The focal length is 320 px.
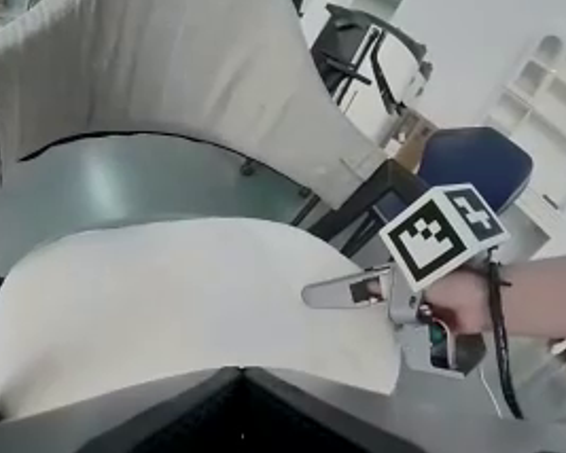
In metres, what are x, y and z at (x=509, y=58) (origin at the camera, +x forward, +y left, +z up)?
(2.232, -1.920, 1.359)

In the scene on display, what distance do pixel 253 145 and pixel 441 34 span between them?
3028 millimetres

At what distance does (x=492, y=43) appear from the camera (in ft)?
7.51

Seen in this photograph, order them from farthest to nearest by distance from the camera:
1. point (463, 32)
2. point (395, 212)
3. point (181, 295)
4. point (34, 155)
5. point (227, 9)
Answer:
point (463, 32) → point (395, 212) → point (227, 9) → point (181, 295) → point (34, 155)

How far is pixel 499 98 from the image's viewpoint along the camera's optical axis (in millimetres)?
2345

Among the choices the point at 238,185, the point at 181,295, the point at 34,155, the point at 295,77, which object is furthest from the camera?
the point at 238,185

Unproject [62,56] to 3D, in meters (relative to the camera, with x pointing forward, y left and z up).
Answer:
(0.206, 0.179, 0.143)

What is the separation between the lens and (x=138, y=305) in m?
0.28

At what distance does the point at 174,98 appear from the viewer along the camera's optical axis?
37.4cm

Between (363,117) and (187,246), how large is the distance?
189.4 centimetres

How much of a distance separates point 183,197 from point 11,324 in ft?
3.54

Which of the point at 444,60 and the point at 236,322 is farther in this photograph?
the point at 444,60

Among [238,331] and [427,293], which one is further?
[238,331]

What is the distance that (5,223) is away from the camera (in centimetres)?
67.4

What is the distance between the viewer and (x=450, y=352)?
265mm

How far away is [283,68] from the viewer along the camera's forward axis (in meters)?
0.42

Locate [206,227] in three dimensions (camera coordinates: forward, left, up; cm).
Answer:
(38.9, 9.5, -0.2)

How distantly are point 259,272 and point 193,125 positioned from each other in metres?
0.22

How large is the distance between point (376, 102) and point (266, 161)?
5.674 ft

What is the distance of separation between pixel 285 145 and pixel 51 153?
1.03 metres

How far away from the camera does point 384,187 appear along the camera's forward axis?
1.460ft

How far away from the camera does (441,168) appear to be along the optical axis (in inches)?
45.84

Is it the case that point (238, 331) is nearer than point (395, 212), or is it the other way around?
point (238, 331)
